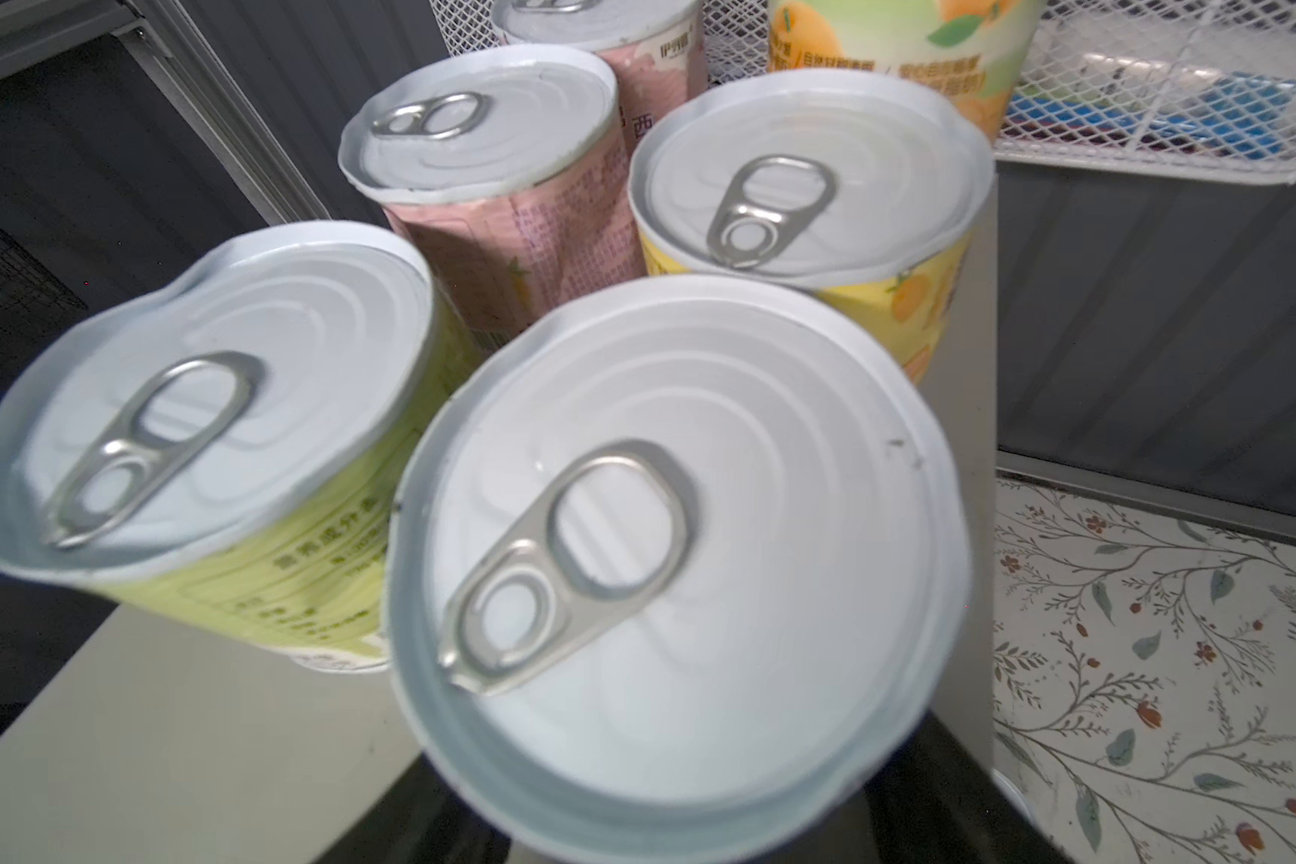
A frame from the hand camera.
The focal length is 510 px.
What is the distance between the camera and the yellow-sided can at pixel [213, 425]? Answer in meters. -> 0.083 m
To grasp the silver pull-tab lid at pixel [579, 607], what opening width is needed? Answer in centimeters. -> 1.9 cm
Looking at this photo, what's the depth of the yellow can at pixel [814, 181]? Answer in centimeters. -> 10.5 cm
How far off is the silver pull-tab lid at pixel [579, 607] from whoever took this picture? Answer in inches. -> 2.4 in
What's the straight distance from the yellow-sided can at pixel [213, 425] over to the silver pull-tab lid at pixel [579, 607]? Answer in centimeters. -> 7.2 cm
